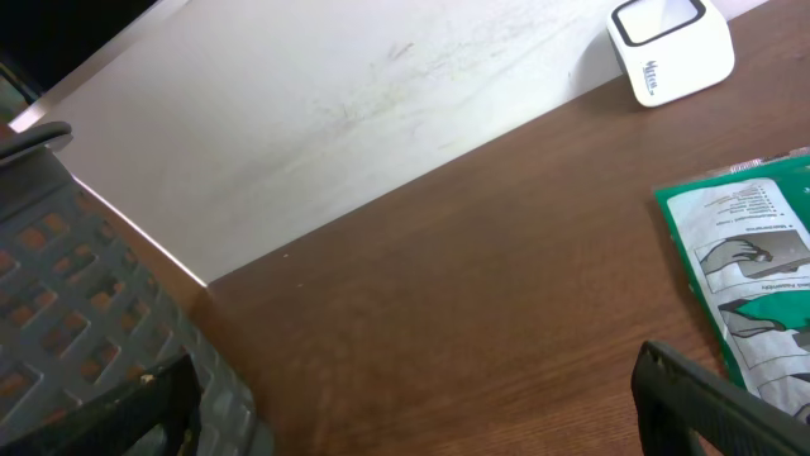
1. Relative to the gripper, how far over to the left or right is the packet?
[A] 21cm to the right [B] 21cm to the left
[A]
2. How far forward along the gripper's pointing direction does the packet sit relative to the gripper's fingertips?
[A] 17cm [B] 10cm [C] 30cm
[A]
